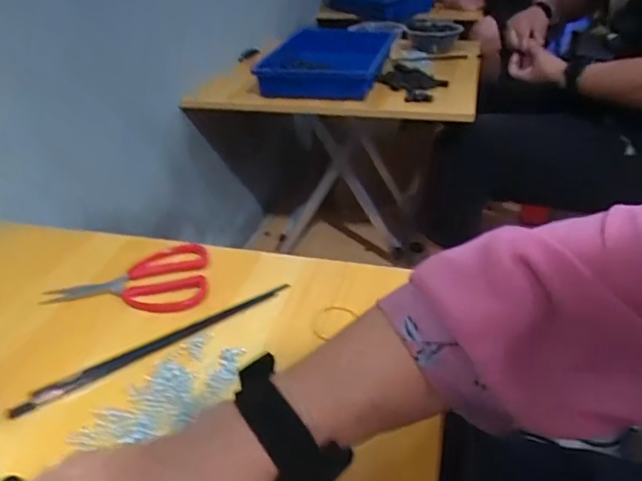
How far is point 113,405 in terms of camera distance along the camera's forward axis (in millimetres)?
393

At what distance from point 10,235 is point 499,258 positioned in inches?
22.09

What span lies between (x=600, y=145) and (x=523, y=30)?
326 millimetres

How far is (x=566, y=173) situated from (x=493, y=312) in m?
1.243

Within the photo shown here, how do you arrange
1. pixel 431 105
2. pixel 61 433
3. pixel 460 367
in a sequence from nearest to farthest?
pixel 460 367
pixel 61 433
pixel 431 105

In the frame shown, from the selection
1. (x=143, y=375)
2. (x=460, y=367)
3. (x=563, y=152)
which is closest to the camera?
(x=460, y=367)

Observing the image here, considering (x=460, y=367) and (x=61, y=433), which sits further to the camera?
(x=61, y=433)

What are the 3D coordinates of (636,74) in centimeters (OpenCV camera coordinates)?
(50.6, -26.7, 82.1)

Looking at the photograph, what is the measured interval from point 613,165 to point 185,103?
106.2 centimetres

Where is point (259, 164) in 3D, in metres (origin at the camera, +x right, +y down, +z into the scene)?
(-0.212, -0.266, 1.779)

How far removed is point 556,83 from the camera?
0.986 metres

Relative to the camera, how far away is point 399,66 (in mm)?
1206

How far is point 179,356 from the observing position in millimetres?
435

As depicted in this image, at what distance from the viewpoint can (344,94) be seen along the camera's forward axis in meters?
1.025

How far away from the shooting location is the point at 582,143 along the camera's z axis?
3.935 ft

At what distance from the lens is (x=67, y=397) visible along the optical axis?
15.65 inches

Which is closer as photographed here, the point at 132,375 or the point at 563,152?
the point at 132,375

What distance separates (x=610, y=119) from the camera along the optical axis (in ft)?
3.536

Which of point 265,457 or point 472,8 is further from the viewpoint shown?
point 472,8

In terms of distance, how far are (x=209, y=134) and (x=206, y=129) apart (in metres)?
0.028

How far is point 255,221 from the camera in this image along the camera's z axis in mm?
1426

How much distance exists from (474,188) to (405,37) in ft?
1.567

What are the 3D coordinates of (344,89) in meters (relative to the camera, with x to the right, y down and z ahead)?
(0.047, -0.301, 1.017)
